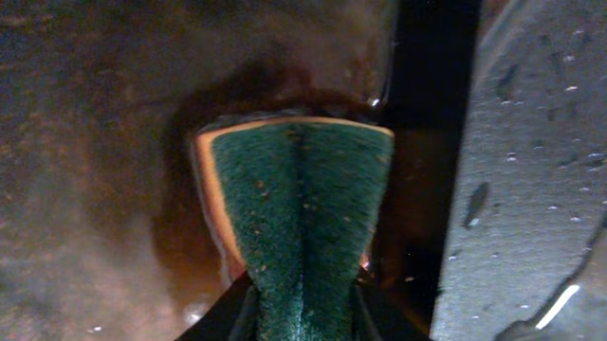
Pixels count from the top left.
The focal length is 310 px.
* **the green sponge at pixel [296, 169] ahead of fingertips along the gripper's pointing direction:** 0.6 centimeters
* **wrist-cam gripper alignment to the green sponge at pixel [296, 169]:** 0.2 centimeters to the left, then 3.5 centimeters up
